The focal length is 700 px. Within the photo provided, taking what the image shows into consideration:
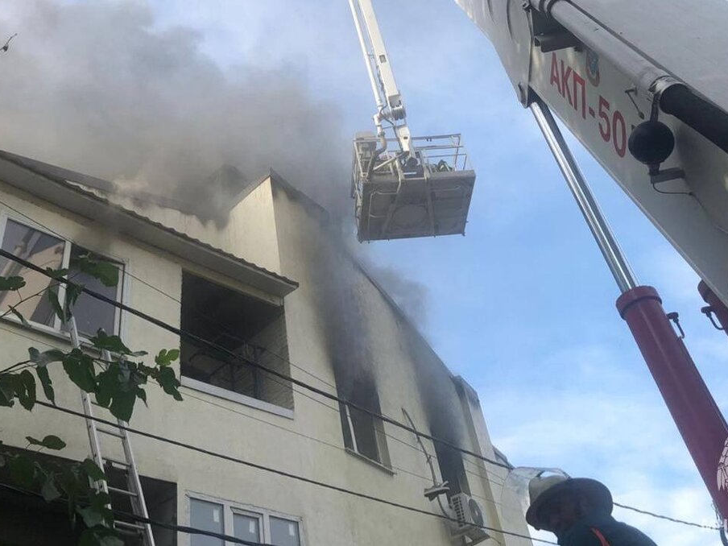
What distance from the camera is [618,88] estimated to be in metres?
2.93

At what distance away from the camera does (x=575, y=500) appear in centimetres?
262

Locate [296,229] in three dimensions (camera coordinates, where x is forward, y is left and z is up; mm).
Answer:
(11766, 1131, 724)

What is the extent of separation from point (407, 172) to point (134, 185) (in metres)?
4.80

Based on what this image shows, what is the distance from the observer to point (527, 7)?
11.4ft

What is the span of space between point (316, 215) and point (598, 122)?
9702mm

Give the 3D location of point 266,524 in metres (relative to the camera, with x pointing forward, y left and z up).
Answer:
(7.27, 1.01, -2.61)

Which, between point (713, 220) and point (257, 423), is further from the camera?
point (257, 423)

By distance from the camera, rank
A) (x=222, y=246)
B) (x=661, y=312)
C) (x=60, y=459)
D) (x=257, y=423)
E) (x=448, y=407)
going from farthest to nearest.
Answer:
(x=448, y=407), (x=222, y=246), (x=257, y=423), (x=60, y=459), (x=661, y=312)

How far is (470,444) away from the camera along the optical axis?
13414 mm

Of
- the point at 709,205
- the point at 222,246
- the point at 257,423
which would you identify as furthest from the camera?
the point at 222,246

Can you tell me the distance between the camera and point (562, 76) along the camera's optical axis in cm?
359

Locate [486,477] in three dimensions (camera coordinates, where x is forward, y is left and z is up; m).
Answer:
(13.30, -2.33, -3.89)

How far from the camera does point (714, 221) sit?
248cm

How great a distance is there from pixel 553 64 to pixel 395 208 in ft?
26.6

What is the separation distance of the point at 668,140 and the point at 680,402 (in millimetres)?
964

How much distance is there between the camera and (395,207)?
11.8m

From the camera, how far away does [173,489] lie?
22.2ft

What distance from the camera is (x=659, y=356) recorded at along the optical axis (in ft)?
9.20

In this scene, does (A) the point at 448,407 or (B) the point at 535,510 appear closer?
(B) the point at 535,510

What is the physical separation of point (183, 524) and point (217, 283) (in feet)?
11.9

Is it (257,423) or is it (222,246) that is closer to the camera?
(257,423)

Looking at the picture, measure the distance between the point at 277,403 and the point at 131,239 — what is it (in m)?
2.73
